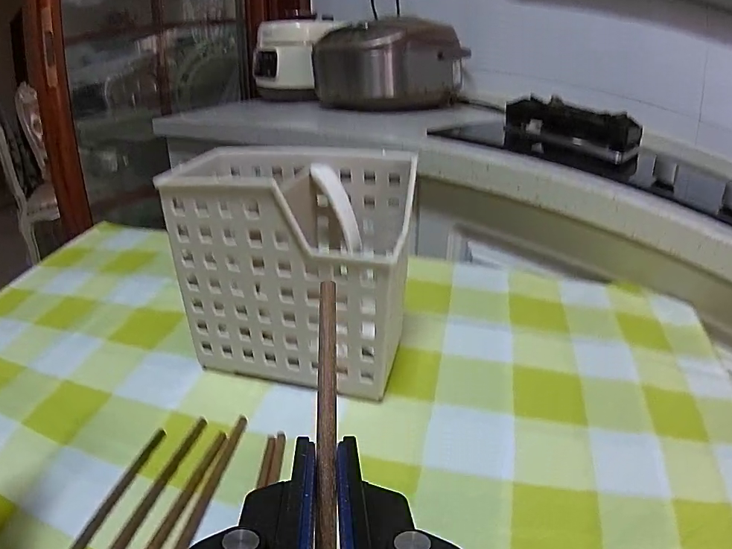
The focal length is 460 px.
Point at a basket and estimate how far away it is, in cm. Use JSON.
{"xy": [281, 289], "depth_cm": 27.9}
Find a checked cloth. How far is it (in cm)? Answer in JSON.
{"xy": [546, 416], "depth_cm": 29.1}
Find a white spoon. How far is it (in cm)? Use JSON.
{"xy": [341, 214], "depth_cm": 29.6}
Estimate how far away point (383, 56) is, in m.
0.772
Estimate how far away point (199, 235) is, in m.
0.272
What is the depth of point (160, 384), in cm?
33.0
